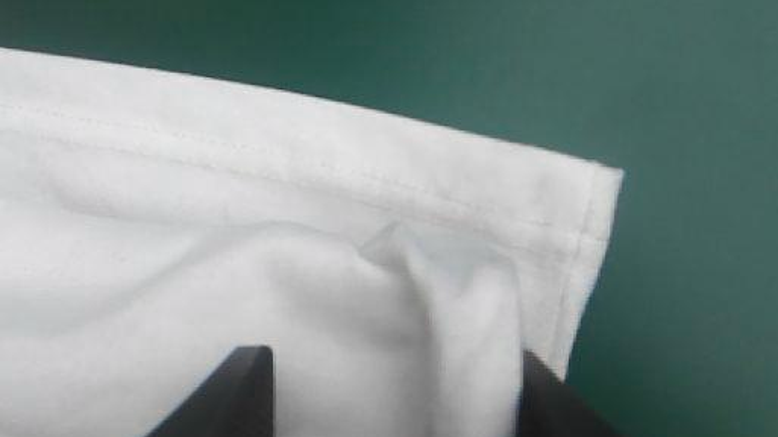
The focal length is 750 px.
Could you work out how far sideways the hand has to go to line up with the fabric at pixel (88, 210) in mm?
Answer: Left 63 millimeters.
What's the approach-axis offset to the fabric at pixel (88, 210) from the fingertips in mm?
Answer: 47 millimeters.
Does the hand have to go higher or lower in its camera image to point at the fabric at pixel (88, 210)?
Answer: Up.
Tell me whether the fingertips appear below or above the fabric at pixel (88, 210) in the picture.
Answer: Below.
